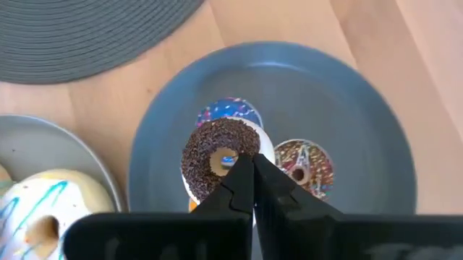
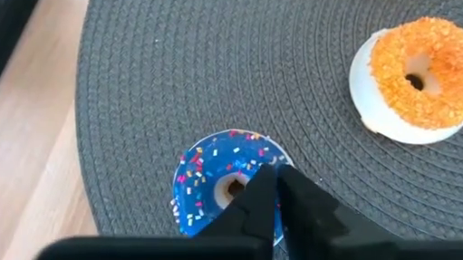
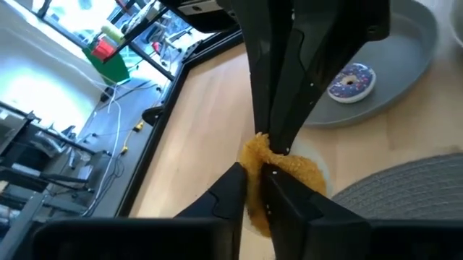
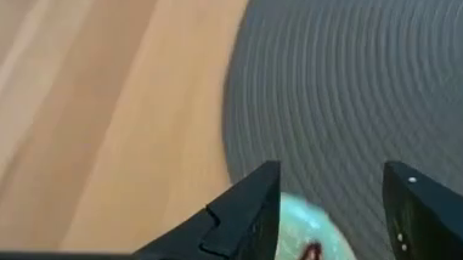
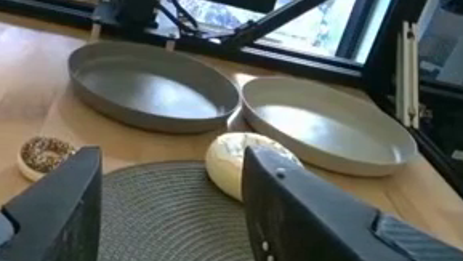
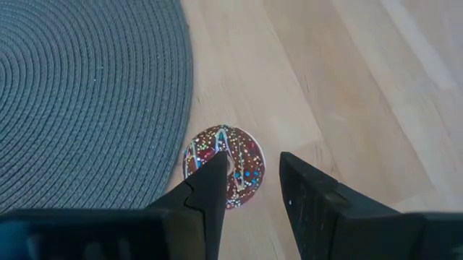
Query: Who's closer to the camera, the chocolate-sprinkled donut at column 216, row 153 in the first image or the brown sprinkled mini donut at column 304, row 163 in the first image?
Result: the chocolate-sprinkled donut
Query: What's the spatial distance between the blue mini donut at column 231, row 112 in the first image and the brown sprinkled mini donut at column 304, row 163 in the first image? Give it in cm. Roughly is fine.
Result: 6 centimetres
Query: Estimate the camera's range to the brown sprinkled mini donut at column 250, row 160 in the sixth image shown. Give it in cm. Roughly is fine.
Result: 13 centimetres
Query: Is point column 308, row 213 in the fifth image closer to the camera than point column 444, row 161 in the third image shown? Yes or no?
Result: yes
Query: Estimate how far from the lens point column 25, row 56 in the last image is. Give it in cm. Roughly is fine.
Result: 19 centimetres
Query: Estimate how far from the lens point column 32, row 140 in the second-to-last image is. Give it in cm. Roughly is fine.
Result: 43 centimetres
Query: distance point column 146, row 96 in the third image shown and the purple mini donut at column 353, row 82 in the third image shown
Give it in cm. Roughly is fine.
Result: 403 centimetres
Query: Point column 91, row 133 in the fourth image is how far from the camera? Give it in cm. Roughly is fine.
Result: 23 centimetres
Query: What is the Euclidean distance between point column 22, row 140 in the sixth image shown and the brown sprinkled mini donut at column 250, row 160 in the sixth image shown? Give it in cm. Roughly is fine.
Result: 16 centimetres
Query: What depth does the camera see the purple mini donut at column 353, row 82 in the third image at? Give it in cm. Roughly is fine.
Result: 26 centimetres
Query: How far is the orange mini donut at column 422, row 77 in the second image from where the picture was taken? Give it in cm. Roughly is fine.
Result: 10 centimetres
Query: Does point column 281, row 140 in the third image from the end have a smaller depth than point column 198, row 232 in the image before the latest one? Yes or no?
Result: yes
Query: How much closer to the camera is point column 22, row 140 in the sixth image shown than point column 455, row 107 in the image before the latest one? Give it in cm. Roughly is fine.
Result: 63 centimetres
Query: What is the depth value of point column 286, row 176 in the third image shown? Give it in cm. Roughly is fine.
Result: 9 centimetres
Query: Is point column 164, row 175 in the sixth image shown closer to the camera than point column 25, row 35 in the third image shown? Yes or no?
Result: yes
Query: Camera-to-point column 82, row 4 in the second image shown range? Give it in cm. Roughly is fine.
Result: 16 centimetres
